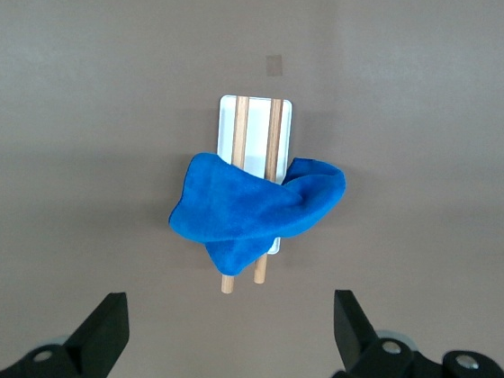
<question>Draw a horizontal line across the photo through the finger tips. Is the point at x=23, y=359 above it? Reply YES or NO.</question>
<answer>NO.</answer>
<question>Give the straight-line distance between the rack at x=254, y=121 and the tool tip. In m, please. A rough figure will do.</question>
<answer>Approx. 0.30 metres.</answer>
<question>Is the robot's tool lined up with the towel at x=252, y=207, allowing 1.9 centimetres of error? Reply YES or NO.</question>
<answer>YES.</answer>
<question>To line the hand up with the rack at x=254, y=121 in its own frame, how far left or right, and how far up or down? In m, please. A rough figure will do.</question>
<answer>Right by 0.01 metres, up by 0.09 metres.</answer>
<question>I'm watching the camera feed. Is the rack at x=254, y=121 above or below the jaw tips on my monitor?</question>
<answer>Above.</answer>
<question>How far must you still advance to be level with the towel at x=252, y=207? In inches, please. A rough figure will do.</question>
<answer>Approx. 9 inches.</answer>
